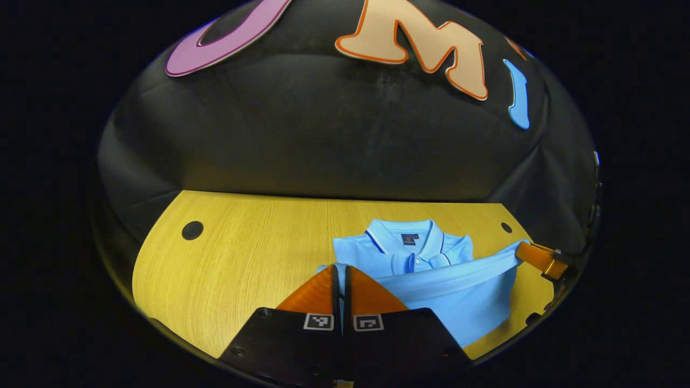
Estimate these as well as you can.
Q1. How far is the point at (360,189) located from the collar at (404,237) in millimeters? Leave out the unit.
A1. 143

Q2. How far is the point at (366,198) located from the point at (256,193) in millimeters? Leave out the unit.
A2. 248

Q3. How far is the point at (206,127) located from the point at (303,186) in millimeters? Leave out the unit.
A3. 240

